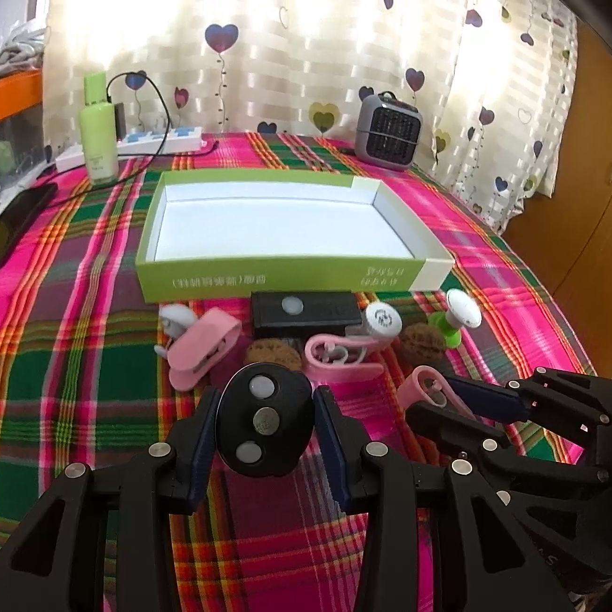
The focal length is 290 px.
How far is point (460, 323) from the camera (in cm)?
17.2
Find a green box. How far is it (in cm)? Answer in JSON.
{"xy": [229, 232], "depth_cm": 24.3}
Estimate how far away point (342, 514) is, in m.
0.115
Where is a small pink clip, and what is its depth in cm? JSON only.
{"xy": [208, 341], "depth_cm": 14.6}
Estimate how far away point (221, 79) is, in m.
0.410
